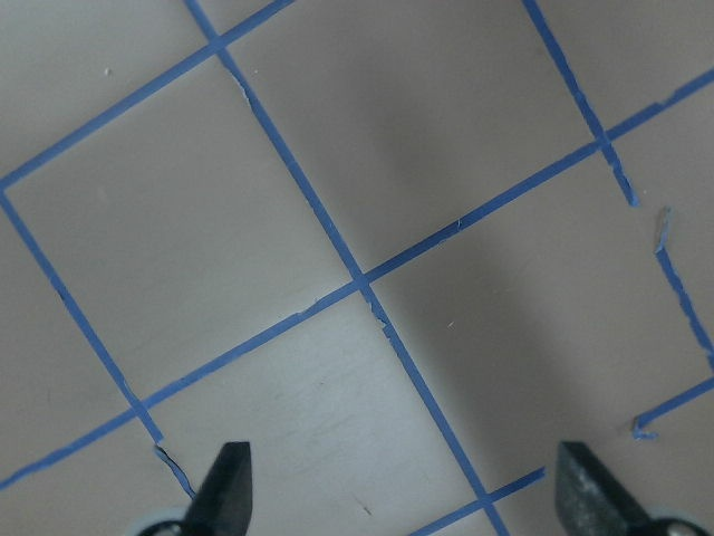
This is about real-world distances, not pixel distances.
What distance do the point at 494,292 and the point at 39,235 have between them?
0.412m

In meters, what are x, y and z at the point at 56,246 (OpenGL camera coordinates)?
(-0.275, 0.019, -0.463)

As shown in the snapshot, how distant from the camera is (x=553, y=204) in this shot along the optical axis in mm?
453

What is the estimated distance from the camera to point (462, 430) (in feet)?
1.577

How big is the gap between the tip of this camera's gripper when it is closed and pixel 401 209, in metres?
0.315

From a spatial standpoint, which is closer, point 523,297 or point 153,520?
point 523,297

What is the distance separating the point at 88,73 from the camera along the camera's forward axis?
443 mm

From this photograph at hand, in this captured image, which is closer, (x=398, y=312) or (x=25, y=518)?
(x=398, y=312)

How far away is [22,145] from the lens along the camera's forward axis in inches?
17.81

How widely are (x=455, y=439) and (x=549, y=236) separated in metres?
0.205

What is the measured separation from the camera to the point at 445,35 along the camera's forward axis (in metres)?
0.436

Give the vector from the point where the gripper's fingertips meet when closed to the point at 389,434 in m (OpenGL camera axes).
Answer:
(0.014, -0.098, -0.322)

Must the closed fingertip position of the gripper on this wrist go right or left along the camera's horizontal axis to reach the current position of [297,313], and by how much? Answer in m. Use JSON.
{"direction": "left", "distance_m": 0.070}

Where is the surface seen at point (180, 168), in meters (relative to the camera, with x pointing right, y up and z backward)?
(-0.159, 0.087, -0.453)

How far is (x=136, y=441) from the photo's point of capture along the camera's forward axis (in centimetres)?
48.7

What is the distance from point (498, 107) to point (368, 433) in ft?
1.034

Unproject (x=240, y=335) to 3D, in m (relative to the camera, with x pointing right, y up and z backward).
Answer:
(-0.111, -0.063, -0.472)

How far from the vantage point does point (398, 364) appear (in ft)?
1.553

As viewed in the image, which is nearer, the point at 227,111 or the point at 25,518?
the point at 227,111

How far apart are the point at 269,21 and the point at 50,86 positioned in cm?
19.8

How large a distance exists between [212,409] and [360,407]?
0.138 m

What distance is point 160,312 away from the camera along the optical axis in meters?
0.470

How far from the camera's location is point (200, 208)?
457 millimetres

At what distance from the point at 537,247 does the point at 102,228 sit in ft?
1.273

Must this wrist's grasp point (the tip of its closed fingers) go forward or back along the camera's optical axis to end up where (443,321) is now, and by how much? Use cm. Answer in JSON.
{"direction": "forward", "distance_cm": 30.7}
